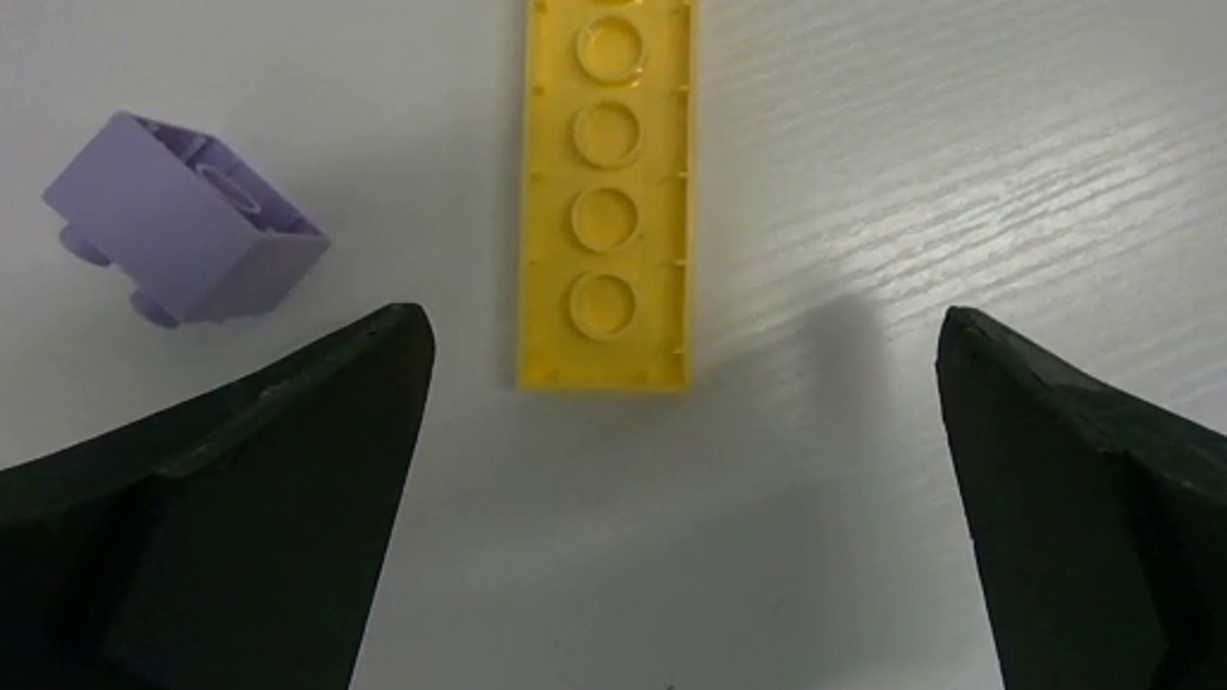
Q1. Leave the rightmost of the two items and take the other. Which one gets taken, the long yellow lego at (605, 323) or the purple lego at (161, 199)?
A. the long yellow lego B. the purple lego
A1. B

Q2. Suppose the image were accidentally flipped horizontally. Would the purple lego at (161, 199) then show up to the left or right of the long yellow lego at (605, 323)?
A. left B. right
A2. B

